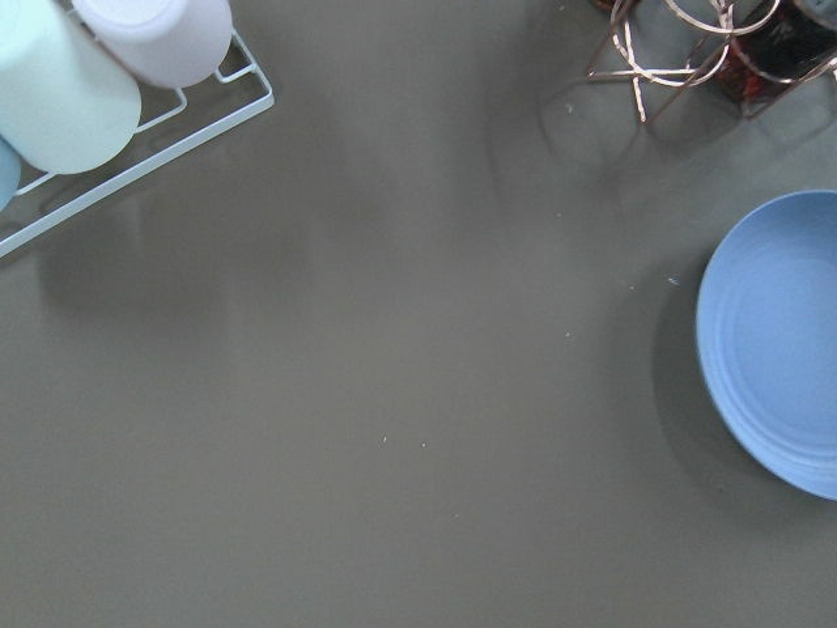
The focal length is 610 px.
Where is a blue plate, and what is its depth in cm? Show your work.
Location: (768, 288)
Edge pixels: (767, 203), (767, 467)
Size in the image = 467 - 203 = 264 px
Physical size ≈ 19.3 cm
Distance = focal length · physical size / size in the image = 610 · 19.3 / 264 = 44.6 cm
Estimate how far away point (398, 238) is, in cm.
44.7
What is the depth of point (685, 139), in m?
0.48
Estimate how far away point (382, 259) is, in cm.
44.3
